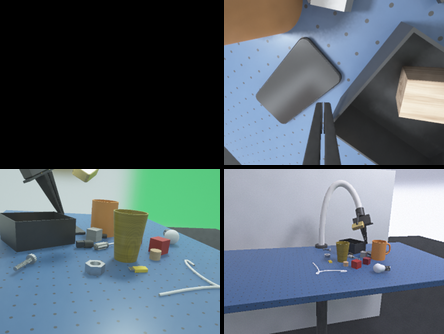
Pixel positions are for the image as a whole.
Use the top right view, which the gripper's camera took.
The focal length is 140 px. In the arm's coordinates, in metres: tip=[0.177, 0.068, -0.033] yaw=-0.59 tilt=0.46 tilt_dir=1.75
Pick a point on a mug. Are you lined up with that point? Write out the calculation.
Mug: pixel (231, 4)
Going straight down, the gripper lands at: (336, 84)
Gap right in the picture ≈ -0.045 m
Gap up in the picture ≈ 0.085 m
Picture right, in the arm's axes = (cos(yaw), sin(yaw)) = (cos(-0.59), sin(-0.59)) = (0.831, -0.556)
Picture up, in the arm's axes = (-sin(yaw), cos(yaw)) = (0.556, 0.831)
Move = gap right × picture right + gap up × picture up = -0.045 × (0.831, -0.556) + 0.085 × (0.556, 0.831) = (0.010, 0.096) m
Goal = tip + move = (0.177, 0.068) + (0.010, 0.096) = (0.187, 0.164) m
Distance to move = √(0.010² + 0.096²) = 0.097 m
Lined up (within 0.02 m)? 0.097 ≥ 0.02, so no
